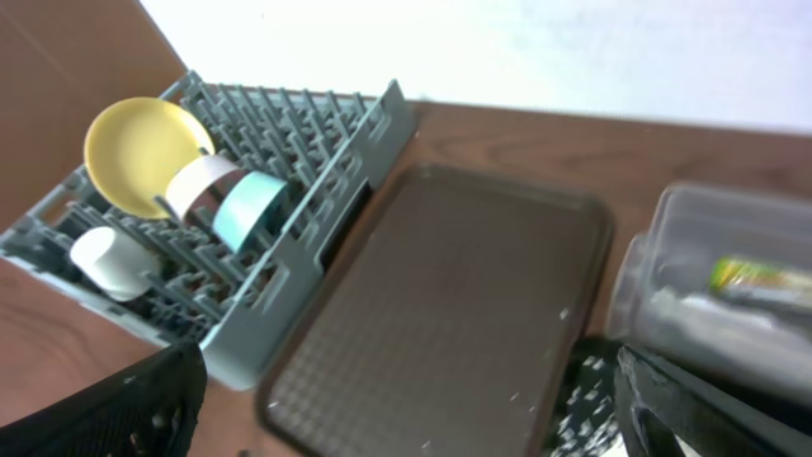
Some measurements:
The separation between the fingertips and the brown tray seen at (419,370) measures 36.6 cm.
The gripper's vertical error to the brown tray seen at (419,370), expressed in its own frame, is 25.1 cm down.
